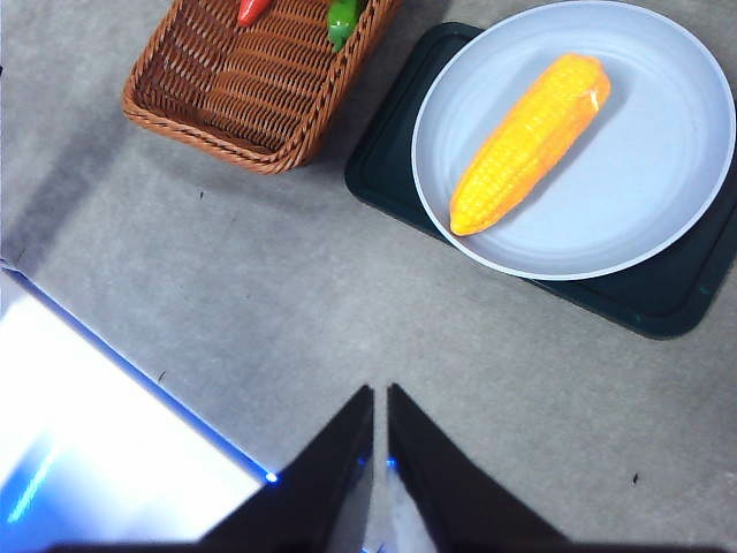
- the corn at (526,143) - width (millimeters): 42
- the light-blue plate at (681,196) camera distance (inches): 13
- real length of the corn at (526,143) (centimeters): 14
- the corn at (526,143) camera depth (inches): 13
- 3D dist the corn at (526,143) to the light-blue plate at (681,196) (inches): 4
